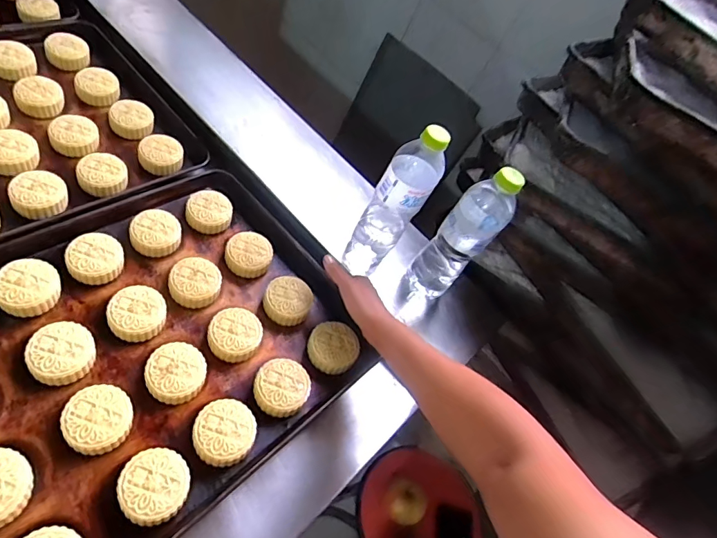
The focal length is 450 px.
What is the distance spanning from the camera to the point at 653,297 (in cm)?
76.5

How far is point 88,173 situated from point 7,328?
24.1 cm

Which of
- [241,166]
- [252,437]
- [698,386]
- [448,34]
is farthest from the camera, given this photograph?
[448,34]

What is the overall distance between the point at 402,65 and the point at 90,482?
3.904 feet

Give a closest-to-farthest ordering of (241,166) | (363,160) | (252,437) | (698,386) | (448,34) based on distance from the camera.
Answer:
(252,437)
(241,166)
(698,386)
(448,34)
(363,160)

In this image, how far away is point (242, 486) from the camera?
0.502m

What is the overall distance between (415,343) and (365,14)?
1.108m

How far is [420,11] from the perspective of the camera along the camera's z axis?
1194 millimetres

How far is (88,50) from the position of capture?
745mm

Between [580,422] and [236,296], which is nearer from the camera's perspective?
[236,296]

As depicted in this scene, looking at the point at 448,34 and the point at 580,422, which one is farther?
the point at 448,34

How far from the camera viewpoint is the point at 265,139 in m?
0.761

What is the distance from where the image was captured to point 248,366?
56.3 cm

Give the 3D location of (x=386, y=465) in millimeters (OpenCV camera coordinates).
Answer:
(59, 434, 1008)

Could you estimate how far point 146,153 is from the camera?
666mm

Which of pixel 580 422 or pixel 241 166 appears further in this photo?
pixel 580 422

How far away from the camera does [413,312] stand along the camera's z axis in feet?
2.261

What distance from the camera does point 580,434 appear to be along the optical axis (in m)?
0.929

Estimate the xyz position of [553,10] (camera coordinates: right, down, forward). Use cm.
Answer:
(41.5, -55.6, 101.6)

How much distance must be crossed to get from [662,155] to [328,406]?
521mm

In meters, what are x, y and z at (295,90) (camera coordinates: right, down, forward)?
(-0.214, -0.597, 1.493)

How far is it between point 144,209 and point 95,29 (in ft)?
1.323

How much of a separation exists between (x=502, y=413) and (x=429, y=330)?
25.1 cm
